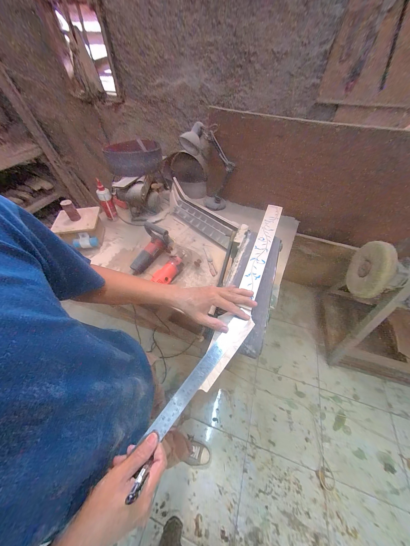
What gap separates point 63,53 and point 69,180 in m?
0.828

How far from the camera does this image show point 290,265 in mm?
1473

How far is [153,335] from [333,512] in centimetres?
127.7

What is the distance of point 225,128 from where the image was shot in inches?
35.78

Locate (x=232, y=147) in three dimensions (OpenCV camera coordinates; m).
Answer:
(0.152, -0.698, 0.975)

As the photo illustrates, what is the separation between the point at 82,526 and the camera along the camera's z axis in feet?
0.715

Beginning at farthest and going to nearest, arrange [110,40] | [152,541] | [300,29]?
[110,40], [152,541], [300,29]

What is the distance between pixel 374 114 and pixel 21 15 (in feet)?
6.212

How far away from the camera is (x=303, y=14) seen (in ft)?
1.966

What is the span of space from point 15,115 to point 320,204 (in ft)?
7.217

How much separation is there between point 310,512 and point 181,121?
2.163 metres

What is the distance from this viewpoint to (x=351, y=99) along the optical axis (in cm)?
79.6

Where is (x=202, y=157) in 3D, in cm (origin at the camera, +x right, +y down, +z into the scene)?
(-1.9, -73.6, 111.4)

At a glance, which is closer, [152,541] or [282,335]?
[152,541]

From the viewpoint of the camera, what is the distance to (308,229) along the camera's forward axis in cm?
117.5

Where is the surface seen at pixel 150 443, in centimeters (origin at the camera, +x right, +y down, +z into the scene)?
(-9.2, 28.8, 29.5)

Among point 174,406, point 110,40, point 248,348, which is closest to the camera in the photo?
point 174,406

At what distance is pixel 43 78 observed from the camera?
1.086m

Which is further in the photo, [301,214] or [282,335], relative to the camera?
[282,335]

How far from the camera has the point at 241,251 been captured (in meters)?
0.555

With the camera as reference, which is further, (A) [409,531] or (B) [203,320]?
(A) [409,531]

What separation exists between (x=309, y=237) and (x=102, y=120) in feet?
5.085

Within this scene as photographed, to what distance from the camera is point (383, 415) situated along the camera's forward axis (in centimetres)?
102.8
